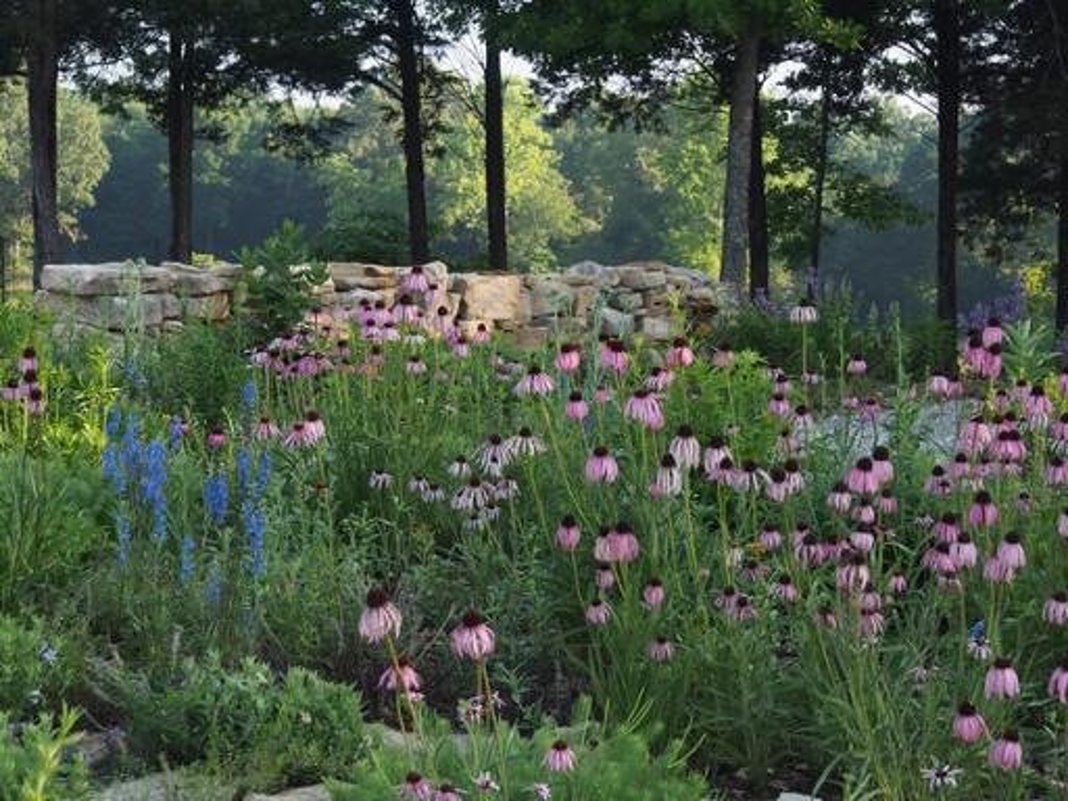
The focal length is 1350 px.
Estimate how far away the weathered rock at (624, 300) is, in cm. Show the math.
Edge pixels: (609, 299), (643, 303)
Actual size ≈ 34.1 cm
Size in the image = √((643 - 609)² + (303 - 299)²) = 34 px
Depth = focal length · actual size / size in the image = 1350 · 34.1 / 34 = 1354.0 cm
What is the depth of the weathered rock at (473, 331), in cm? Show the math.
Edge pixels: (457, 328), (493, 329)
Actual size ≈ 33.4 cm
Size in the image = √((493 - 457)² + (329 - 328)²) = 36 px
Depth = focal length · actual size / size in the image = 1350 · 33.4 / 36 = 1252.5 cm
